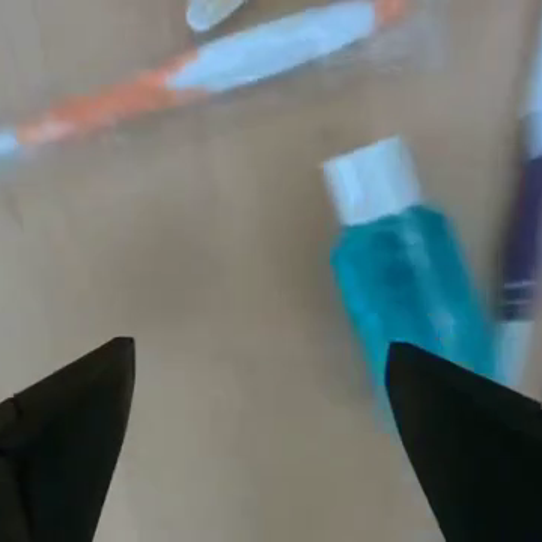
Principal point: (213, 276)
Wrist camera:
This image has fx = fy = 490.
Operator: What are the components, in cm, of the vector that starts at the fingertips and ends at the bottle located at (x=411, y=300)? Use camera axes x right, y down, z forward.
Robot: 5.2, -1.1, 4.3
